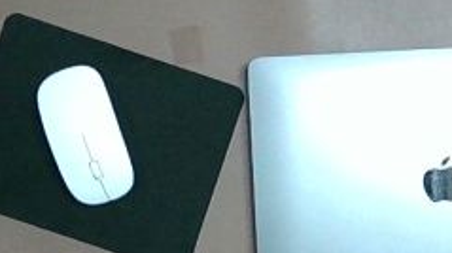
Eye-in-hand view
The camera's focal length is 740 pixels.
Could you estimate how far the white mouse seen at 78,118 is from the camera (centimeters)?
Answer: Roughly 58.5 centimeters from the viewpoint.
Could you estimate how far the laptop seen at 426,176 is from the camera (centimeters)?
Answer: Roughly 59.7 centimeters from the viewpoint.
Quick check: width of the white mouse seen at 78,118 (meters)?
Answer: Maybe 0.056 meters.
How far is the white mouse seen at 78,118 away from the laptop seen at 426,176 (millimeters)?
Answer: Roughly 285 millimeters.
